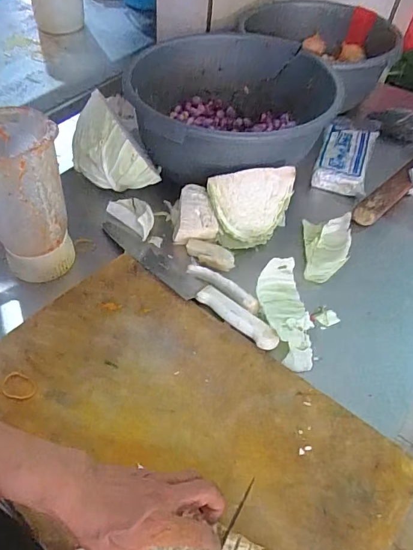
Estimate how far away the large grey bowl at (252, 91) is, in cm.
79.8
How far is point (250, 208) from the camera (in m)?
0.674
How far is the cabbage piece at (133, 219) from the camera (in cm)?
72.9
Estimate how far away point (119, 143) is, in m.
0.693
